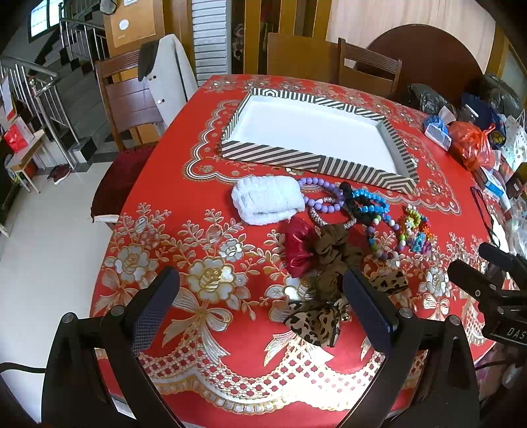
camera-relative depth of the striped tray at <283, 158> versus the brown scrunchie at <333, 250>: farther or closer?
Farther.
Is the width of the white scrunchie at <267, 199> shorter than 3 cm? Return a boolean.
False
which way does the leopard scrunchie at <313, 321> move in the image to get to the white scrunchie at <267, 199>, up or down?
Up.
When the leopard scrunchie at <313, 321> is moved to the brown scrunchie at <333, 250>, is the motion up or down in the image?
Up.
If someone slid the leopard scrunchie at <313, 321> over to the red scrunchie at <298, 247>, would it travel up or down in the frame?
Up.
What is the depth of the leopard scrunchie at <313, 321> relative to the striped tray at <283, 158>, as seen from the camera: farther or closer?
Closer.
